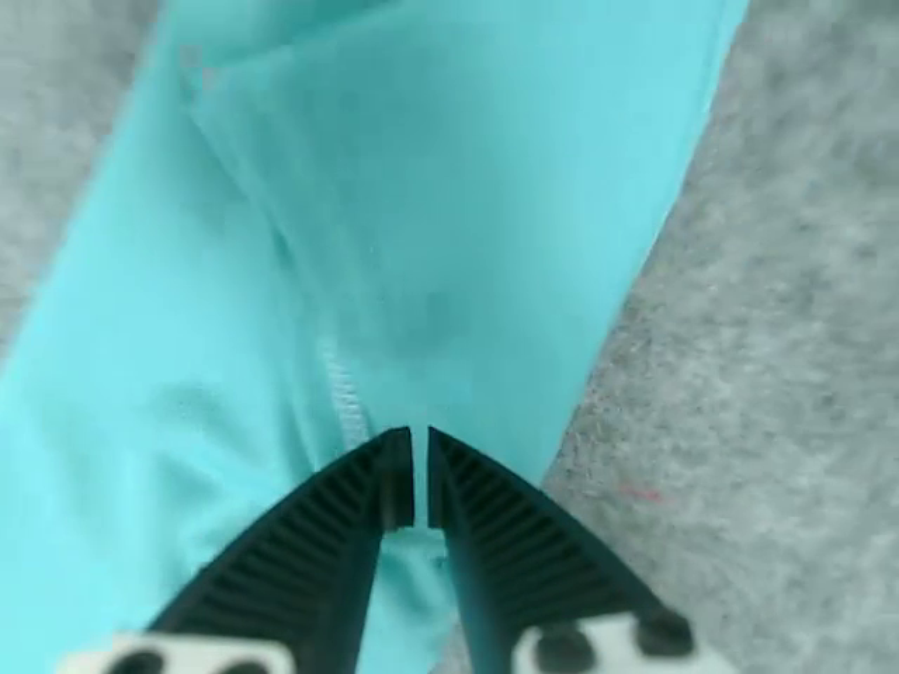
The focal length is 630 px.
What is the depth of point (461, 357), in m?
0.157
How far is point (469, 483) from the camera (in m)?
0.114
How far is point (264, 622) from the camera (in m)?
0.082
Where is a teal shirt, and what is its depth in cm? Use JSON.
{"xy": [464, 211], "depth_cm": 14.8}
